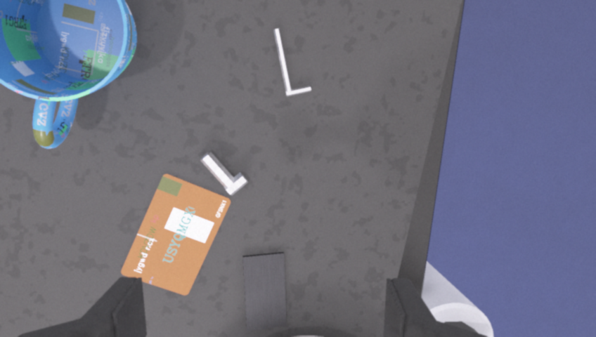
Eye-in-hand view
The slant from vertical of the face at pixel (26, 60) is 6°.
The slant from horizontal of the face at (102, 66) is 0°.
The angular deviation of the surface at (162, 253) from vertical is 90°.
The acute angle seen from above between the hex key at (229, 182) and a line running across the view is 52°.
